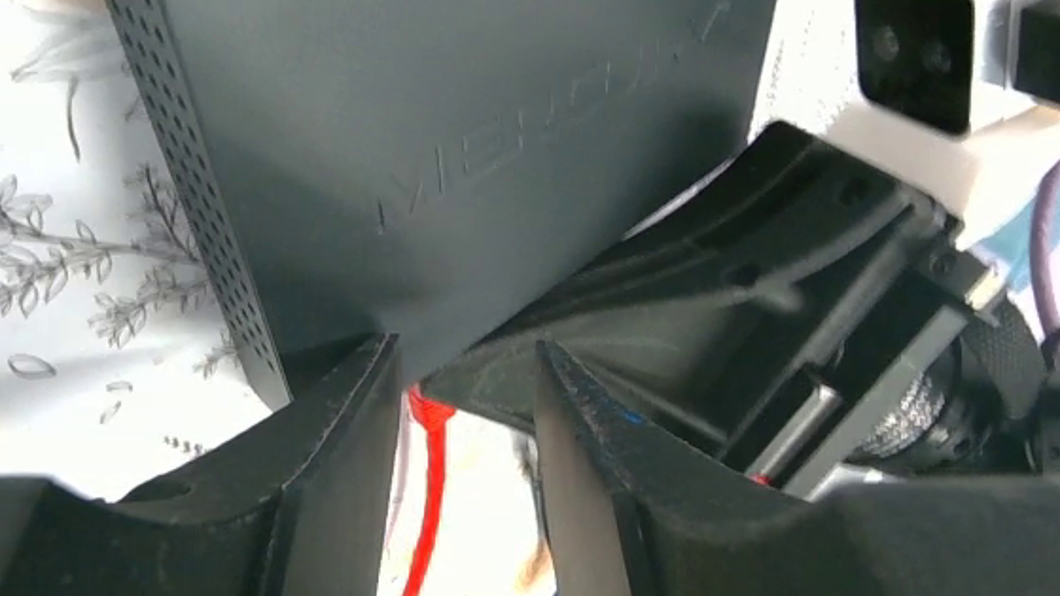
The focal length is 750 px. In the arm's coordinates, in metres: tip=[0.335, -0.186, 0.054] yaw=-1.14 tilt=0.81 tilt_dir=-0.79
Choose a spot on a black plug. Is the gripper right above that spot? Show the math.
Black plug: pixel (1055, 25)
Where the gripper would land: (351, 274)
Error right in the image ≈ 0.129 m
Error up in the image ≈ 0.049 m
Image right, in the arm's axes = (cos(yaw), sin(yaw)) = (cos(-1.14), sin(-1.14)) = (0.418, -0.909)
Image up, in the arm's axes = (-sin(yaw), cos(yaw)) = (0.909, 0.418)
Move = error right · image right + error up · image up = 0.129 · (0.418, -0.909) + 0.049 · (0.909, 0.418) = (0.098, -0.097) m
Target = tip + move = (0.335, -0.186) + (0.098, -0.097) = (0.433, -0.283) m
Distance to move = √(0.098² + (-0.097)²) = 0.138 m
Lined up (within 0.02 m)? 0.138 ≥ 0.02, so no
